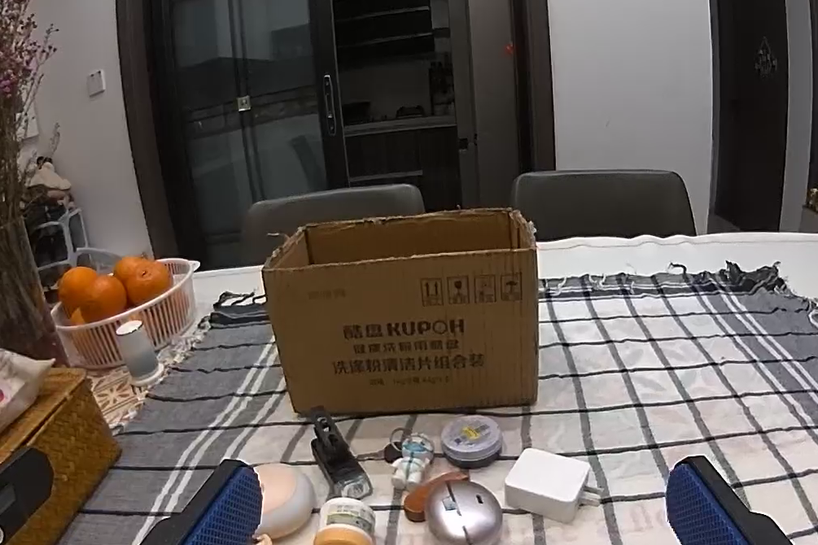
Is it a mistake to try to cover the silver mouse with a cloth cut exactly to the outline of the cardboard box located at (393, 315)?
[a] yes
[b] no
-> b
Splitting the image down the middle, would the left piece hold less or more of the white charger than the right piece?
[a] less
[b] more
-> a
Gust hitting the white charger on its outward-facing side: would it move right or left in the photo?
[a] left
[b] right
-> a
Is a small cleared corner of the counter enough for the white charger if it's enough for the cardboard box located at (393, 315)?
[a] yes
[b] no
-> a
